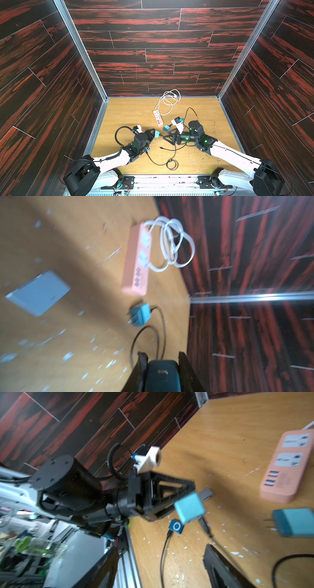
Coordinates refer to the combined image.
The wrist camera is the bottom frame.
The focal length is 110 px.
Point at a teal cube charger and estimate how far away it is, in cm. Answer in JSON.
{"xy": [189, 507], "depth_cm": 14.6}
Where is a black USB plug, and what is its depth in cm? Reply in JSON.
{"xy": [203, 525], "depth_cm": 28.2}
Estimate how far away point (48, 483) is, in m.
0.119
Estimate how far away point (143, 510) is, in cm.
15.3
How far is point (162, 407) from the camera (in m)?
0.609
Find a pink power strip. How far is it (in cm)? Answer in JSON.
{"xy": [287, 466], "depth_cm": 21.8}
